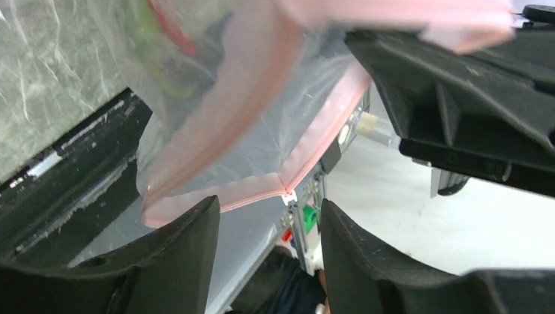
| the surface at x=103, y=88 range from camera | 33.2 cm |
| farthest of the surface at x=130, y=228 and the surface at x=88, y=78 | the surface at x=130, y=228 |
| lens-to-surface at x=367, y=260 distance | 7.8 cm |
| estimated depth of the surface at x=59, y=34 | 28.5 cm |
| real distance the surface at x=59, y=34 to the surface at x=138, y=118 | 11.4 cm |
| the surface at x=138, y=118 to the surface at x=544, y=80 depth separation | 27.0 cm |
